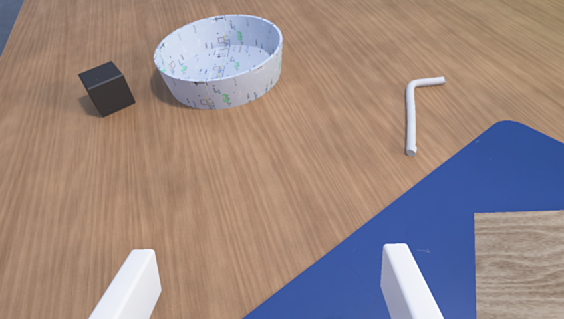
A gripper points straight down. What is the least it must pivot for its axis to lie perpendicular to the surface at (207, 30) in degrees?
82°

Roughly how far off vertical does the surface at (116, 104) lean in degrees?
0°

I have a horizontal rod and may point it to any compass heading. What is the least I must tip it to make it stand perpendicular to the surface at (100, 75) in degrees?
90°

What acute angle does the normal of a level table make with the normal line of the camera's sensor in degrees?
45°

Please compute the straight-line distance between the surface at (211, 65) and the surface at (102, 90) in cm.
10.1 cm

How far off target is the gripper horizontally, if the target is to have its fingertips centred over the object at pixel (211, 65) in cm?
24.3 cm

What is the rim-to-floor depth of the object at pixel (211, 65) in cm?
2.9 cm

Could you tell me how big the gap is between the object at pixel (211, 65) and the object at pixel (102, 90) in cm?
2.7 cm

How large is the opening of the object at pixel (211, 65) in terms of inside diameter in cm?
10.8 cm

